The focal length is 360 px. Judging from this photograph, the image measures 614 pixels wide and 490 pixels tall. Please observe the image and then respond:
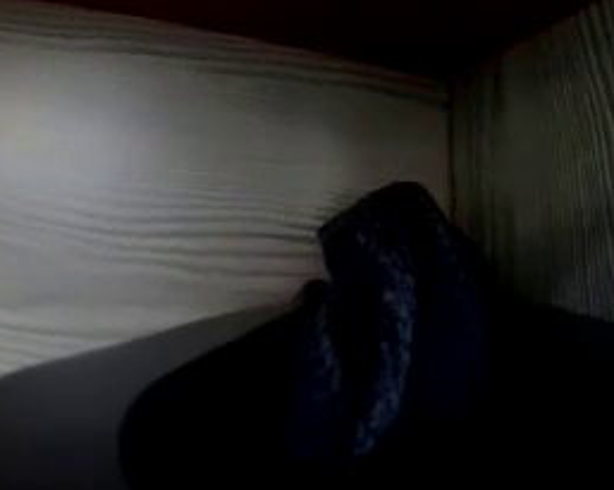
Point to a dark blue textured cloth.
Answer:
[371, 302]

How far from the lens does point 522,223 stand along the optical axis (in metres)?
0.101

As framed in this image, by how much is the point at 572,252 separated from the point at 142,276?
121 mm

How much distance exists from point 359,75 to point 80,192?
0.099 metres

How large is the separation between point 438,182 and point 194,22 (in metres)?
0.105

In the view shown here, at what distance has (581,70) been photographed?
70 mm

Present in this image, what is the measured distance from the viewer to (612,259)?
72 mm

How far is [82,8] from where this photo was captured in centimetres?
9.4

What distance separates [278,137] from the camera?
0.382ft

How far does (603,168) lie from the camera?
0.230 feet

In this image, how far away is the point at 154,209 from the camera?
110 mm

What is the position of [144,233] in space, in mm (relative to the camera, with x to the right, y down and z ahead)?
(-48, -2, 110)

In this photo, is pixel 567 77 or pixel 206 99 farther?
pixel 206 99

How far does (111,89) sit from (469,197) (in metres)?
0.127

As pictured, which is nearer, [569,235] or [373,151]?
[569,235]

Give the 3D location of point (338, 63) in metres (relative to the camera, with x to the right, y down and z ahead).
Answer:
(0.009, -0.064, 0.117)

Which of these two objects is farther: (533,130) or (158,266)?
(158,266)

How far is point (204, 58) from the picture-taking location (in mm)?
107
